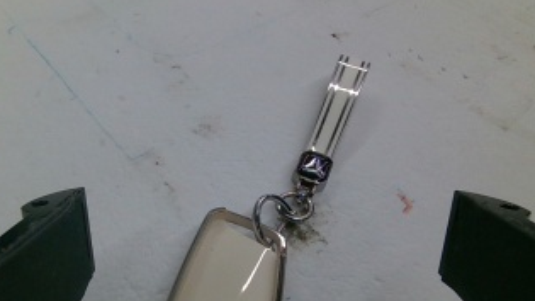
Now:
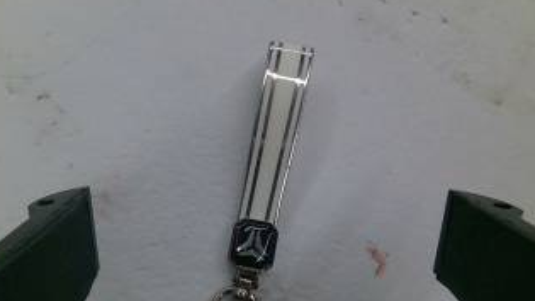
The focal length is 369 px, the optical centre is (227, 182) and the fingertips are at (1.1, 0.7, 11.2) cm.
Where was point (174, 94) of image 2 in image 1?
[266, 81]
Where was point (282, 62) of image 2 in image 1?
[344, 74]
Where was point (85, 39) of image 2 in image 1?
[211, 43]
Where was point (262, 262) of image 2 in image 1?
[319, 178]
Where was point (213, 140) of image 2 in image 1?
[290, 110]
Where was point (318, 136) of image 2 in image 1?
[366, 123]
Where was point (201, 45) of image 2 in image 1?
[288, 59]
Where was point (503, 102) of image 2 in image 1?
[509, 129]
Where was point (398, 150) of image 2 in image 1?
[425, 141]
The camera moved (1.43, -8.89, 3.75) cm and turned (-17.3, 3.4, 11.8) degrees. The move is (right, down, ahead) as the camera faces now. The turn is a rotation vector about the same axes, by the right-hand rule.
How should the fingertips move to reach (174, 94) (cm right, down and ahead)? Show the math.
Match in image 1: (266, 81)
Lens distortion: small
With the camera's turn undone = (266, 81) rotated by (17.3, -3.4, -11.8) degrees = (211, -57)
Parallax in y = -57 − 94 = -151 px
Pixels from centre = -57 − 182 = -239 px
Depth = (focal length × move down − pixels from centre × move ahead) / parallax = (369 × (-8.89) − (-239) × 3.75) / (-151) = (-3280.41 − (-896.25)) / (-151) = -2384.16 / (-151) = 15.8 cm
Right of the camera = (x − centre x) × depth / focal length = (174 − 227) × 15.8 / 369 = -2.3 cm
Down from the camera = (y − centre y) × depth / focal length = (94 − 182) × 15.8 / 369 = -3.8 cm
From the fingertips = (right, down, depth) − fingertips = (-2.3, -3.8, 15.8) − (1.1, 0.7, 11.2) = (-3.4, -4.5, 4.6) cm
Between the fingers? no
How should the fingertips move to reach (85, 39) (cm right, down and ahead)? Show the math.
Match in image 1: (211, 43)
Lens distortion: small
With the camera's turn undone = (211, 43) rotated by (17.3, -3.4, -11.8) degrees = (137, -96)
Parallax in y = -96 − 39 = -135 px
Pixels from centre = -96 − 182 = -278 px
Depth = (focal length × move down − pixels from centre × move ahead) / parallax = (369 × (-8.89) − (-278) × 3.75) / (-135) = (-3280.41 − (-1042.5)) / (-135) = -2237.91 / (-135) = 16.6 cm
Right of the camera = (x − centre x) × depth / focal length = (85 − 227) × 16.6 / 369 = -6.4 cm
Down from the camera = (y − centre y) × depth / focal length = (39 − 182) × 16.6 / 369 = -6.4 cm
From the fingertips = (right, down, depth) − fingertips = (-6.4, -6.4, 16.6) − (1.1, 0.7, 11.2) = (-7.5, -7.1, 5.4) cm
Between the fingers? no
